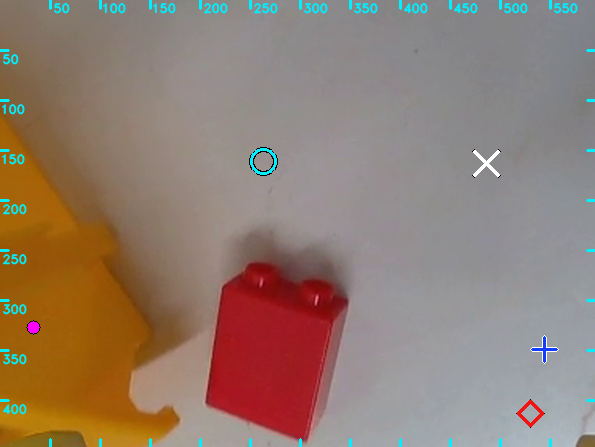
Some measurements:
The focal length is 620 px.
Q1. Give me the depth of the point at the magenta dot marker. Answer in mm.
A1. ~155 millimetres.

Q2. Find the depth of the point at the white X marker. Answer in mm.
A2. ~147 millimetres.

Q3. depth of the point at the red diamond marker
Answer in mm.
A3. ~157 millimetres.

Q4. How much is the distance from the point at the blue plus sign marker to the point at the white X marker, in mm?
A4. ~50 millimetres.

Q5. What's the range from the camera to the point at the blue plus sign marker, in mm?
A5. ~152 millimetres.

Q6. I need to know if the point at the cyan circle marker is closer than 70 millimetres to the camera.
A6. No.

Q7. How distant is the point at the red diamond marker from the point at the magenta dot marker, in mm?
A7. ~129 millimetres.

